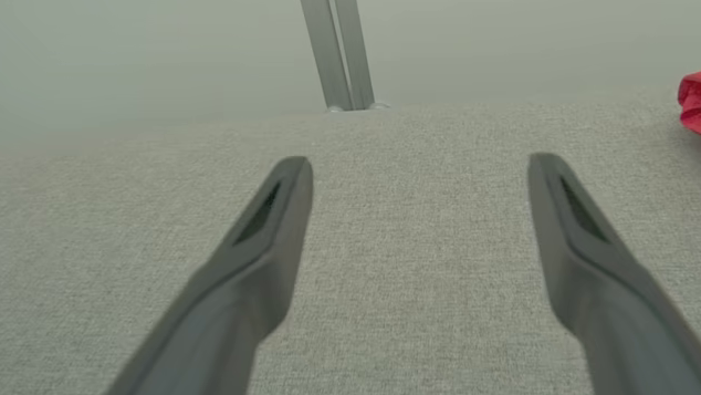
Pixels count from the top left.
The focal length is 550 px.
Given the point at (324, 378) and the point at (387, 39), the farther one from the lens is the point at (387, 39).
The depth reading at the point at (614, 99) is 42.7 centimeters.
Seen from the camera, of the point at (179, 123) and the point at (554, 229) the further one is the point at (179, 123).
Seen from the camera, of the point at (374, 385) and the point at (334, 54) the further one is the point at (334, 54).
